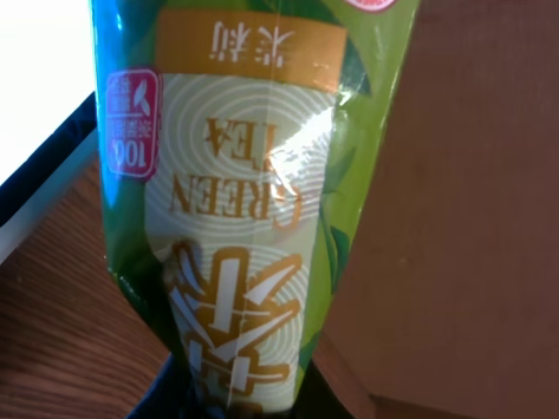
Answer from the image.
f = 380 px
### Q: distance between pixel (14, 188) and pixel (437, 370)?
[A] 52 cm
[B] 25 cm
[A]

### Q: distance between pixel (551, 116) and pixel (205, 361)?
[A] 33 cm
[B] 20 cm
[B]

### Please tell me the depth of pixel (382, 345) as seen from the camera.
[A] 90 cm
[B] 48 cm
[B]

